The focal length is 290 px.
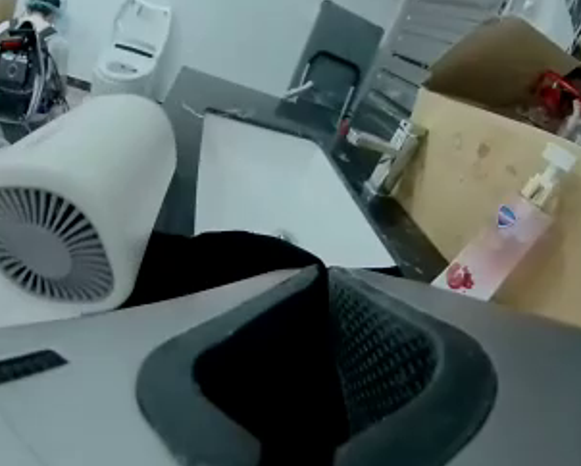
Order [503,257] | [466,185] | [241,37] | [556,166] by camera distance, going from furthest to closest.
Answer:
[241,37]
[466,185]
[503,257]
[556,166]

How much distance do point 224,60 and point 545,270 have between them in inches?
93.33

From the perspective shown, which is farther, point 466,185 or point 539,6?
point 539,6

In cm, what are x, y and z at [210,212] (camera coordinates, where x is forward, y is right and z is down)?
(37.3, -10.1, -2.3)

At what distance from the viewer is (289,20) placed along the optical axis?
188.0 cm

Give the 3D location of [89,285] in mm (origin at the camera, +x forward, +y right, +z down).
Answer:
(103, -73, 23)

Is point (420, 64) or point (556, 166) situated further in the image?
point (420, 64)

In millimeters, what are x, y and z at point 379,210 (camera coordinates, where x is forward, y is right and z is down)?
(554, 173, -38)

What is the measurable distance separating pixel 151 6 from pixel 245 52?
2.680ft

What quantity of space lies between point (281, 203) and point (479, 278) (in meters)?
0.303

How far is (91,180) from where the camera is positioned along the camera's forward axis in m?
0.085

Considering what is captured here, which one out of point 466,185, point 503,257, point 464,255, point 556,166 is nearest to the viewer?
point 556,166

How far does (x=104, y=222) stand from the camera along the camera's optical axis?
89mm

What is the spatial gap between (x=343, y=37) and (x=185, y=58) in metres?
1.317

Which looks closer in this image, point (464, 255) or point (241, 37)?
point (464, 255)

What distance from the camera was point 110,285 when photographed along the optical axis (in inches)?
4.06

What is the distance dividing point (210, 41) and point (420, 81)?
179.7 centimetres

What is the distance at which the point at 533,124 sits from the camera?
510mm

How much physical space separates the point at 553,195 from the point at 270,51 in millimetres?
2317

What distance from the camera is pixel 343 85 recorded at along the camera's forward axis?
7.420 feet

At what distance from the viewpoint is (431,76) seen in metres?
0.498

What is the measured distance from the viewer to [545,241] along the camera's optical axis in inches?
11.89

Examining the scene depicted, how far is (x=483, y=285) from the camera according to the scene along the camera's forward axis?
331 millimetres
